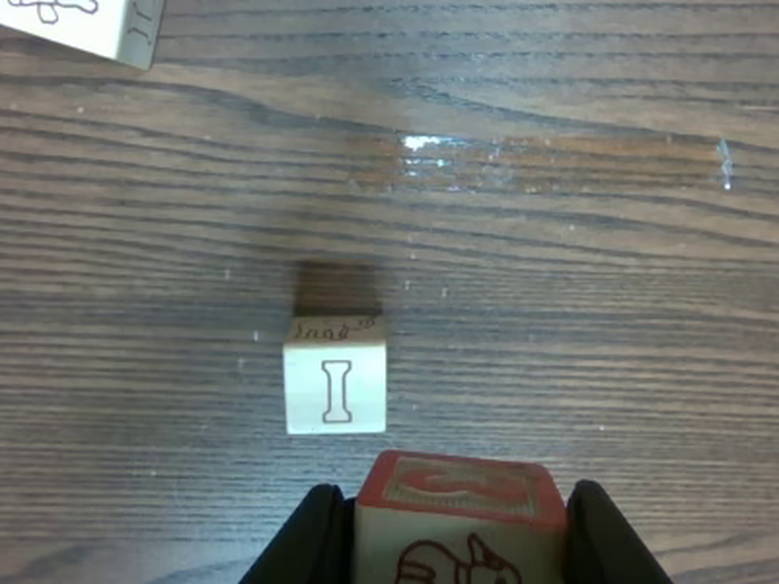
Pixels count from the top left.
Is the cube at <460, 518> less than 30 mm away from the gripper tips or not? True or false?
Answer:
true
